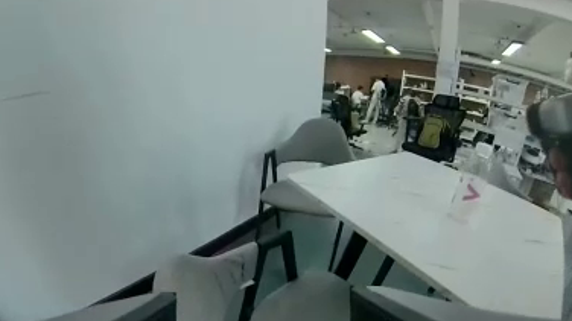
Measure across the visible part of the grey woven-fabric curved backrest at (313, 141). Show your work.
Actual span ≈ 38.4 cm
Opposite edges: (283, 141), (347, 141)
Span in the image = 347 - 283 = 64 px
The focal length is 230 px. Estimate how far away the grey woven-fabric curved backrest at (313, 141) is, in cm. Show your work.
Distance = focal length · actual span / span in the image = 230 · 38.4 / 64 = 138.0 cm
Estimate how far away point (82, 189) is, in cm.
73.2
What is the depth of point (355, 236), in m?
0.65
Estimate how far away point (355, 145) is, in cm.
427.5
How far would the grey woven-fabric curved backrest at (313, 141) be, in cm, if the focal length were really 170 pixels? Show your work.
Distance = focal length · actual span / span in the image = 170 · 38.4 / 64 = 102.0 cm
